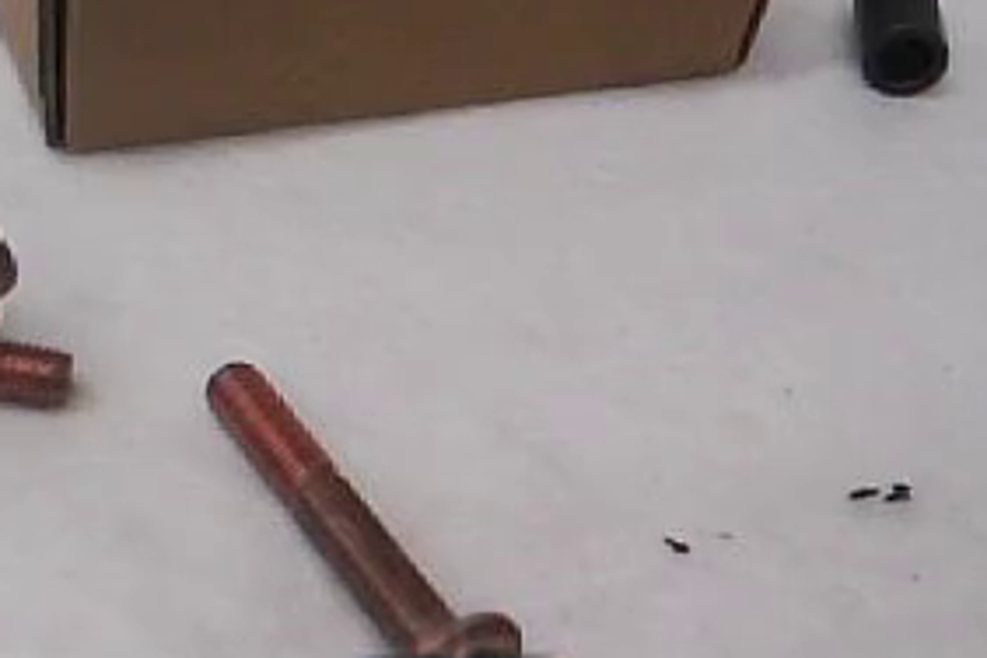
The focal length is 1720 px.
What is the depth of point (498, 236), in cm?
30.8
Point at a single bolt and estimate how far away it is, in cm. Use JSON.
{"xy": [327, 498], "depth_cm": 24.6}
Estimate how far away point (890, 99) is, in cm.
36.3
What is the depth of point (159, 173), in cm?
30.5
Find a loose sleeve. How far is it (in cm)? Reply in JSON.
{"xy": [897, 12], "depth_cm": 36.3}
